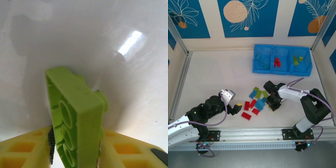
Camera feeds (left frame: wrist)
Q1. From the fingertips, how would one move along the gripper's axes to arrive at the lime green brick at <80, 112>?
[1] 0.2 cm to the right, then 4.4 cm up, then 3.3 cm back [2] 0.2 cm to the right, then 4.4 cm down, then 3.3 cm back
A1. [1] 0.2 cm to the right, then 4.4 cm up, then 3.3 cm back

